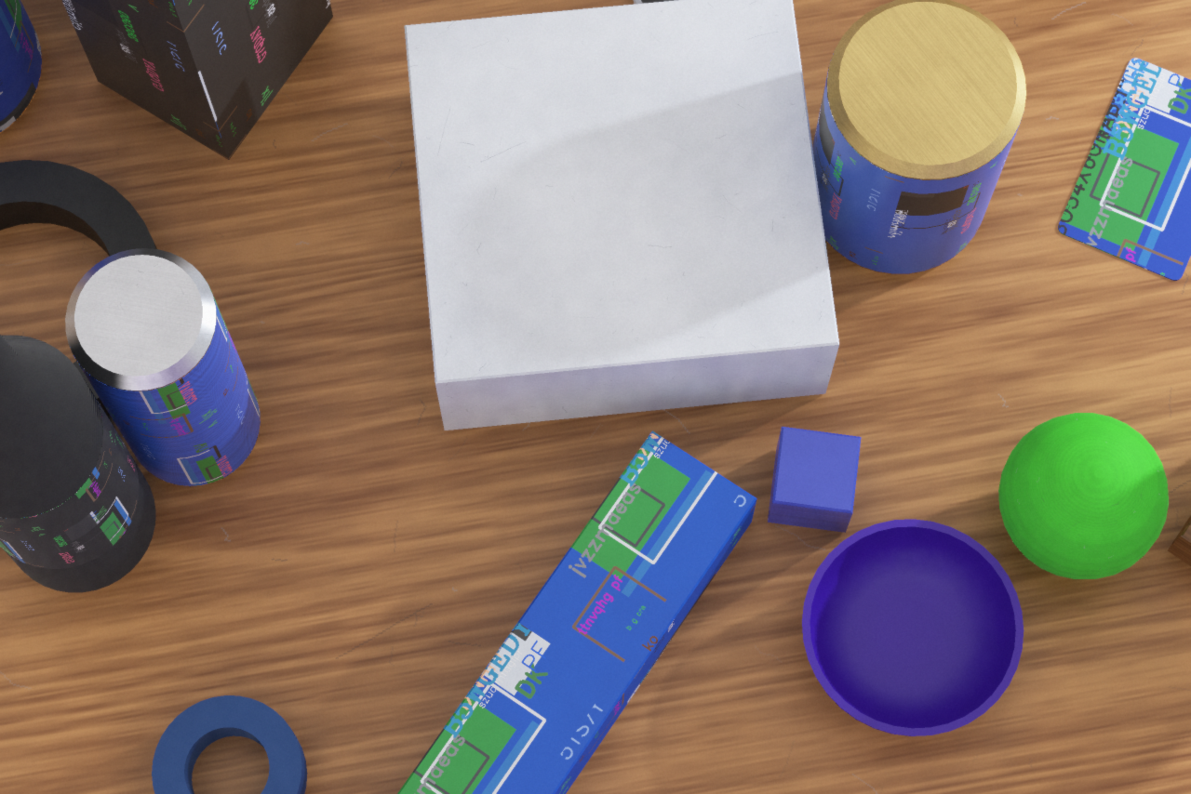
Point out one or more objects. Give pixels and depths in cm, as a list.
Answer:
- box [619,211]: 99.4 cm
- can [915,133]: 95.3 cm

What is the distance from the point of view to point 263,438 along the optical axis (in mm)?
1033

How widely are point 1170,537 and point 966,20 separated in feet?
0.727

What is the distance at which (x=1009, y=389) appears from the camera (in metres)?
1.039

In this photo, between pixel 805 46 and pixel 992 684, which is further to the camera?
pixel 805 46

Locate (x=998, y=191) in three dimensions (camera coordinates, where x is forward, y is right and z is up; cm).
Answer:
(106.4, 16.6, 8.4)

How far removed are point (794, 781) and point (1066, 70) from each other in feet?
1.052

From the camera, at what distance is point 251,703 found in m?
0.982

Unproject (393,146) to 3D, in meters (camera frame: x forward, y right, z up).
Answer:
(1.071, -0.084, 0.104)

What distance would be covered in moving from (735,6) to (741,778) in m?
0.301

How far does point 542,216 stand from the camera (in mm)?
993

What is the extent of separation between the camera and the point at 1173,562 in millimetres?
1018

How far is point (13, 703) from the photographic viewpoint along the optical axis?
100.1 cm

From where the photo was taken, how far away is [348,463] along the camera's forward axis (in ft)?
3.379

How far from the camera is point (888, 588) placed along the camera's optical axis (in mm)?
1011

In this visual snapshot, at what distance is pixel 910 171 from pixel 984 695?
201mm
